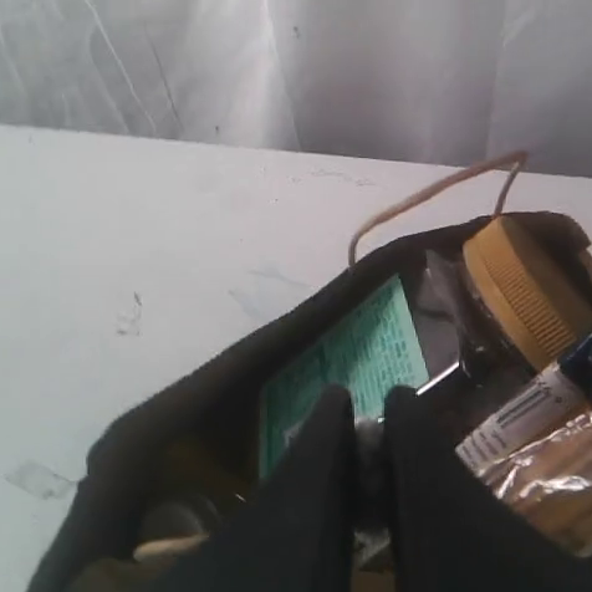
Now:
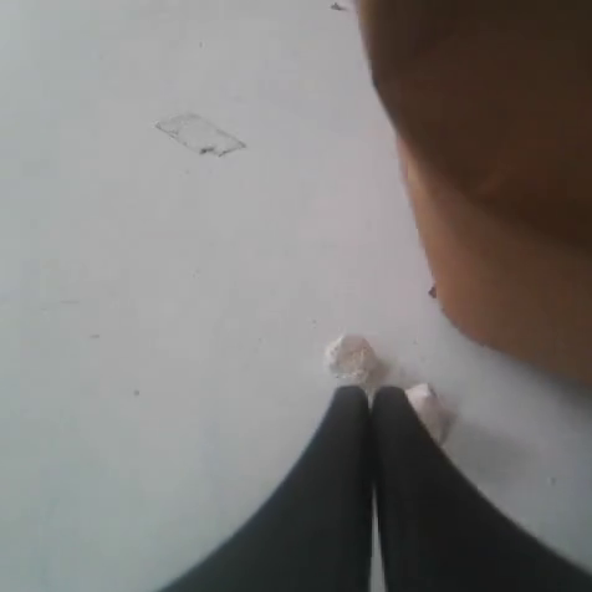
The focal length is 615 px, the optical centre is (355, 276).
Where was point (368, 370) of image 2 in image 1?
out of view
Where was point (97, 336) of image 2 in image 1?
out of view
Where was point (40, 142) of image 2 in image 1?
out of view
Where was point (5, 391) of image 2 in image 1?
out of view
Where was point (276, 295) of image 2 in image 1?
out of view
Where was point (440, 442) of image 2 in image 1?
out of view
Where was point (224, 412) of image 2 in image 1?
out of view
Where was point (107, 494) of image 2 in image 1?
out of view
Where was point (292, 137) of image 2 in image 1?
hidden
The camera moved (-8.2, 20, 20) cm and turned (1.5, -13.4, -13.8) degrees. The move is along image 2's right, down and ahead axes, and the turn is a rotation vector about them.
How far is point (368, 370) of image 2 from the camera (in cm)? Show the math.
Same point in image 1: out of view, so can't triangulate
Estimated depth: about 22.4 cm
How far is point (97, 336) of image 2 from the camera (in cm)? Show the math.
Same point in image 1: out of view, so can't triangulate
Estimated depth: about 24.8 cm
